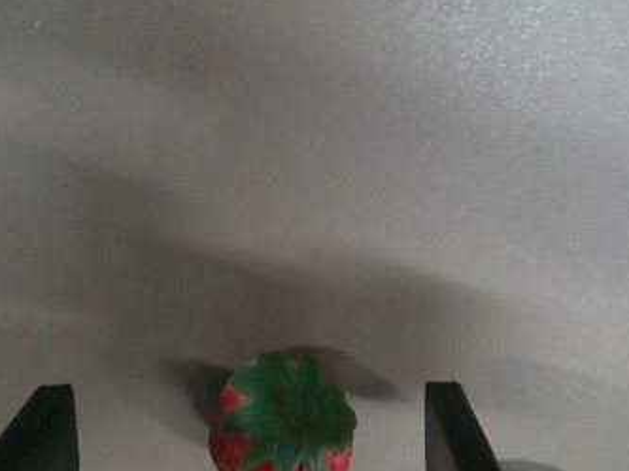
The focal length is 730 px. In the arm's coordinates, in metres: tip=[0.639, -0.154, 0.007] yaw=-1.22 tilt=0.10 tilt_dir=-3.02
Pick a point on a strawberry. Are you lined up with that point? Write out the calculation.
Strawberry: pixel (284, 424)
Where the gripper would land: (251, 411)
Error right in the image ≈ 0.007 m
Error up in the image ≈ -0.001 m
Image right, in the arm's axes = (cos(yaw), sin(yaw)) = (cos(-1.22), sin(-1.22)) = (0.344, -0.939)
Image up, in the arm's axes = (-sin(yaw), cos(yaw)) = (0.939, 0.344)
Move = error right * image right + error up * image up = 0.007 * (0.344, -0.939) + (-0.001) * (0.939, 0.344) = (0.001, -0.007) m
Target = tip + move = (0.639, -0.154) + (0.001, -0.007) = (0.640, -0.161) m
Length of the move = sqrt(0.001^2 + (-0.007)^2) = 0.007 m
Lined up (within 0.02 m)? 0.007 < 0.02, so yes
